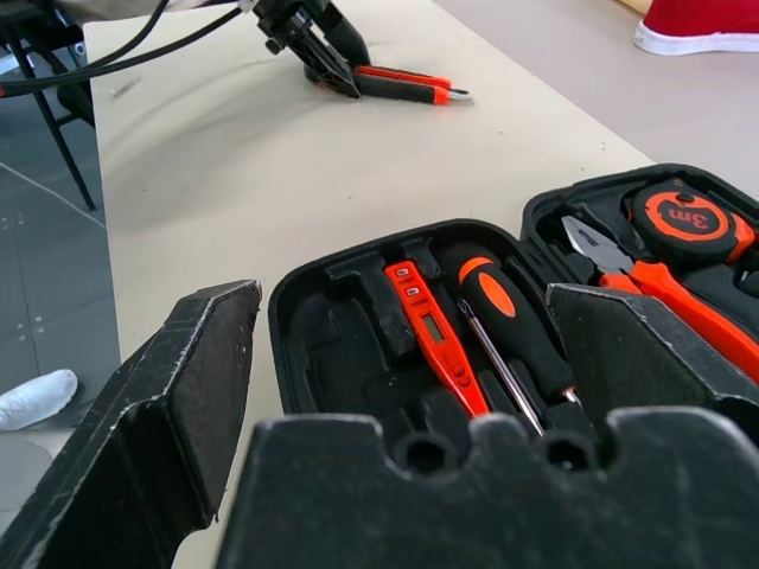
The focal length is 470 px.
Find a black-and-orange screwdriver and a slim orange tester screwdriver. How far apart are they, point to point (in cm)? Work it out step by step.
Black-and-orange screwdriver: at (504, 307), depth ≈ 23.3 cm
Slim orange tester screwdriver: at (433, 337), depth ≈ 22.6 cm
Offset across the image ≈ 3.8 cm
Depth offset = 23.3 − 22.6 = 0.7 cm
Distance = √(offset across the image² + depth offset²) = √(3.8² + 0.7²) = 3.9 cm
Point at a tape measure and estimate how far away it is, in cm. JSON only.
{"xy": [681, 219], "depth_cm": 26.7}
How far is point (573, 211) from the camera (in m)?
0.282
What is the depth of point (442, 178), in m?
0.337
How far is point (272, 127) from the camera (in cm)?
38.8
